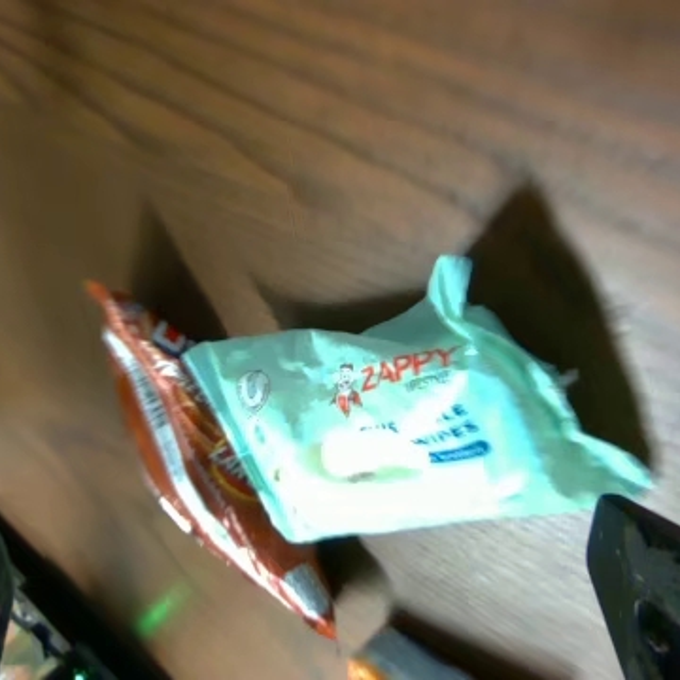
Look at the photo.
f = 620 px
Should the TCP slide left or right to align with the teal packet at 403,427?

Right!

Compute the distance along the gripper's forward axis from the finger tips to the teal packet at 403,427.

About 2.7 inches, forward only.

